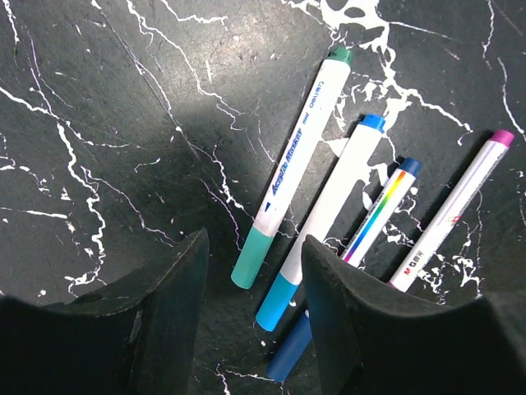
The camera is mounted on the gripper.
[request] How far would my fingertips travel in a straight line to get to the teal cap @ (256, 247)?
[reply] approx 1.3 centimeters
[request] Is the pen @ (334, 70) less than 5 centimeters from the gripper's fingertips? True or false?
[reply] False.
